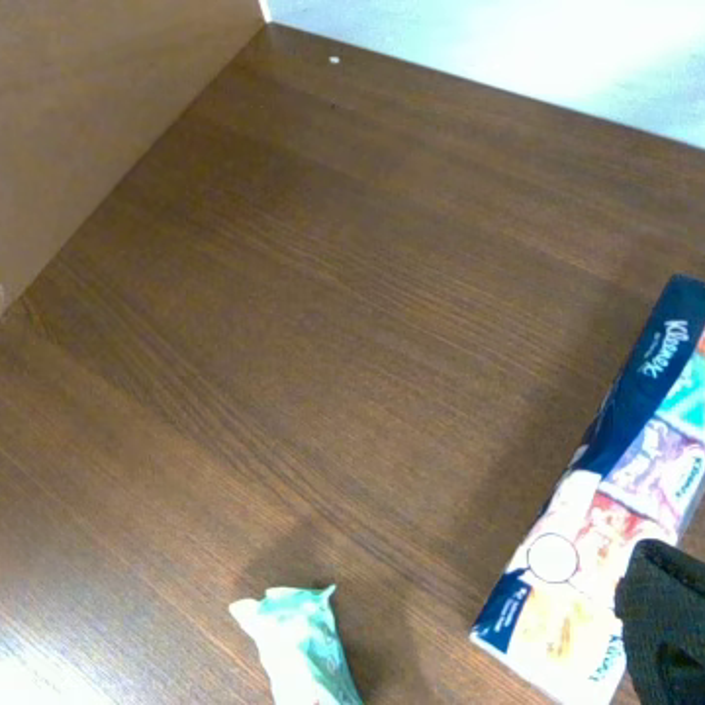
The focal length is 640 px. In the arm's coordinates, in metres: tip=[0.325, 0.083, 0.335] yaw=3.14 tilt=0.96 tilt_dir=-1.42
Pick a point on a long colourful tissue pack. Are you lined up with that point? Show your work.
Long colourful tissue pack: at (631, 488)
Where the gripper would land, going straight down: (428, 662)
Error right in the image ≈ 0.124 m
Error up in the image ≈ 0.086 m
Image right, in the arm's axes = (cos(yaw), sin(yaw)) = (cos(3.14), sin(3.14)) = (-1.000, 0.002)
Image up, in the arm's axes = (-sin(yaw), cos(yaw)) = (-0.002, -1.000)
Move = error right · image right + error up · image up = 0.124 · (-1.000, 0.002) + 0.086 · (-0.002, -1.000) = (-0.124, -0.086) m
Goal = tip + move = (0.325, 0.083) + (-0.124, -0.086) = (0.201, -0.003) m
Length of the move = √((-0.124)² + (-0.086)²) = 0.151 m
Lined up (within 0.02 m)? 0.151 ≥ 0.02, so no
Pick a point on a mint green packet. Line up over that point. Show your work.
Mint green packet: at (286, 623)
Where the gripper would land, going straight down: (428, 662)
Error right in the image ≈ -0.079 m
Error up in the image ≈ 0.020 m
Image right, in the arm's axes = (cos(yaw), sin(yaw)) = (cos(3.14), sin(3.14)) = (-1.000, 0.002)
Image up, in the arm's axes = (-sin(yaw), cos(yaw)) = (-0.002, -1.000)
Move = error right · image right + error up · image up = -0.079 · (-1.000, 0.002) + 0.020 · (-0.002, -1.000) = (0.079, -0.020) m
Goal = tip + move = (0.325, 0.083) + (0.079, -0.020) = (0.404, 0.063) m
Length of the move = √(0.079² + (-0.020)²) = 0.081 m
Lined up before moving (within 0.02 m)? 0.081 ≥ 0.02, so no
